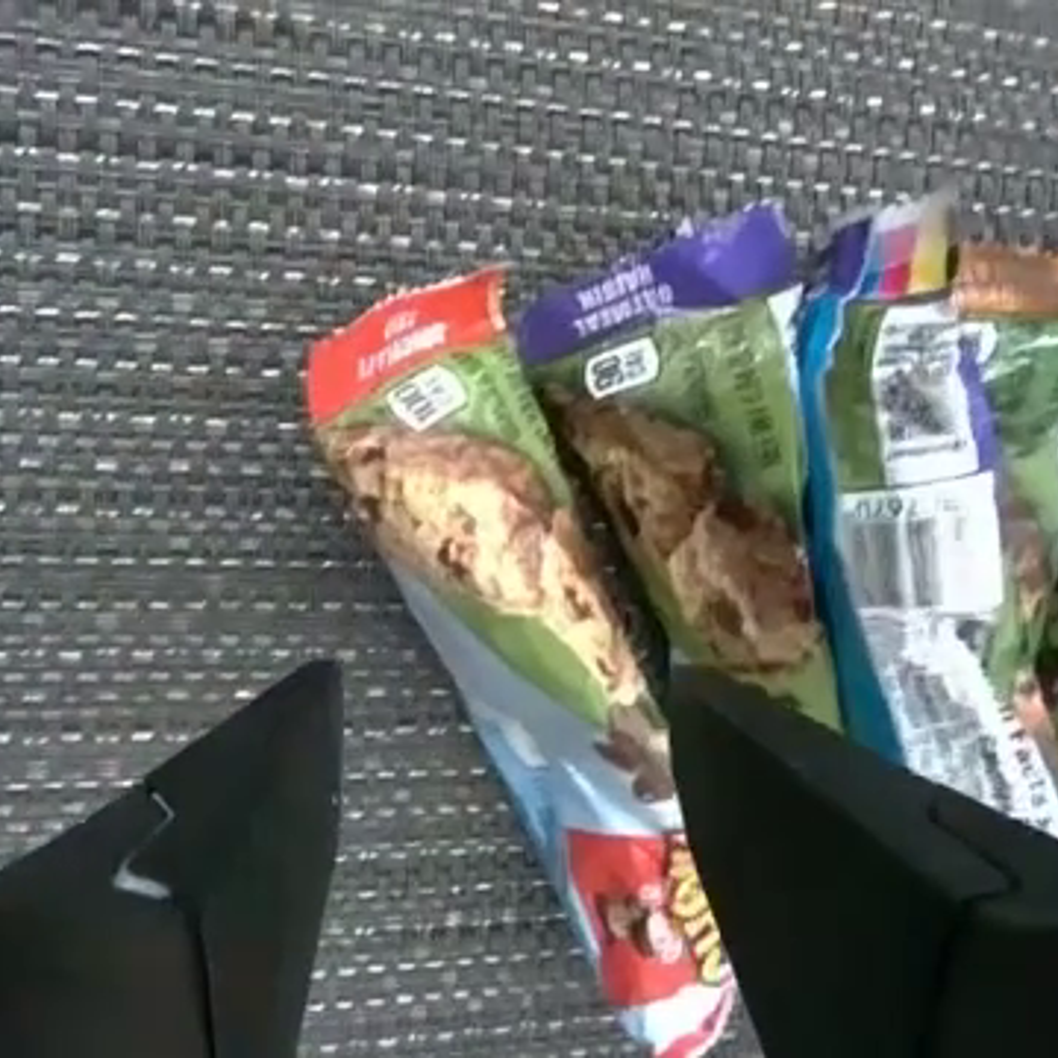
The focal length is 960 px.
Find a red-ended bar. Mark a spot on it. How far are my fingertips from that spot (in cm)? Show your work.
Where the fingertips would meet: at (511, 705), depth ≈ 11.0 cm
Red-ended bar: at (486, 633), depth ≈ 13.2 cm
Ahead = object depth - fingertip depth = 13.2 - 11.0 = 2.2 cm
Right of the fingertips ≈ -0.1 cm
Down from the fingertips ≈ -0.6 cm
Total distance = √(ahead² + right² + down²) = √(2.2² + (-0.1)² + (-0.6)²) = 2.3 cm
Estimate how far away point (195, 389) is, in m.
0.141
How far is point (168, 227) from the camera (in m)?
0.136
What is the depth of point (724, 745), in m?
0.090
